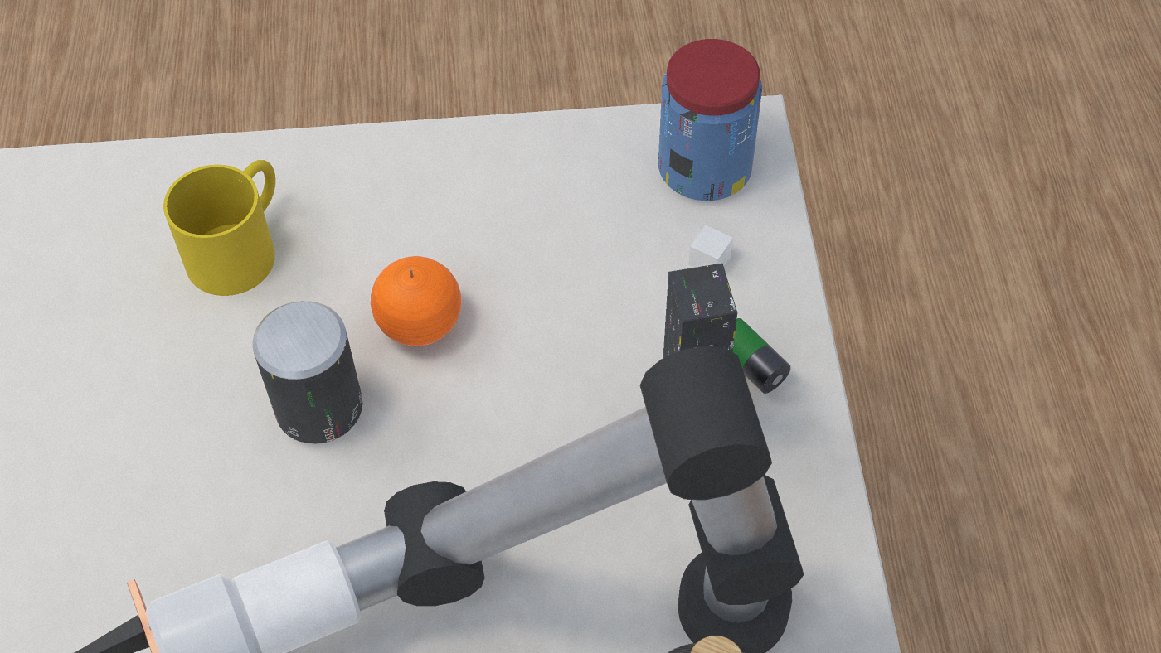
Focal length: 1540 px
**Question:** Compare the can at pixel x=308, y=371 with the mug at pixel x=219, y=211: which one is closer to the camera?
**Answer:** The can.

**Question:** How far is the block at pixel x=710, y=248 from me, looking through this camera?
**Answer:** 1.36 meters.

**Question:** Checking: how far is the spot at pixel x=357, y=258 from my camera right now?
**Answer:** 1.39 meters.

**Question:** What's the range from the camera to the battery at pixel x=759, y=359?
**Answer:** 1.29 meters.

